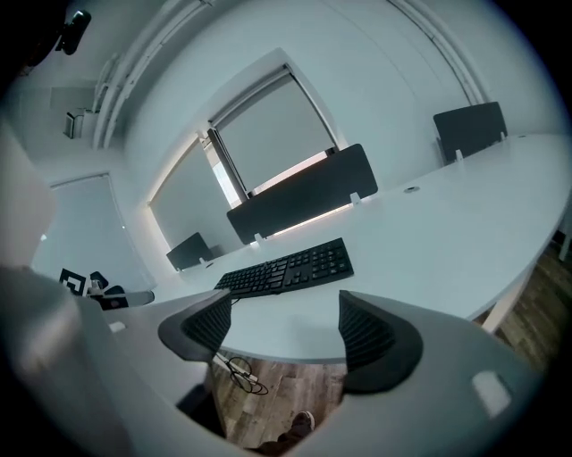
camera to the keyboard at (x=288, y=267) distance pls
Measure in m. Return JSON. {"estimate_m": 0.323}
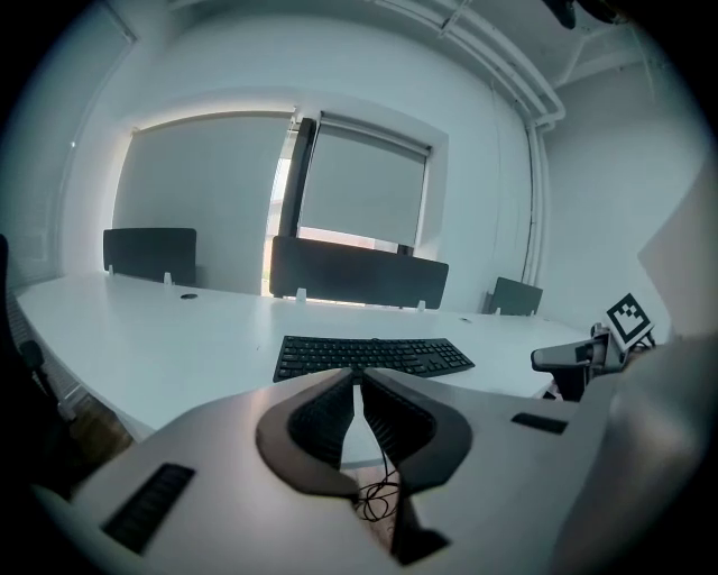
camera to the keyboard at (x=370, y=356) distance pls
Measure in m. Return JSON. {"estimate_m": 0.331}
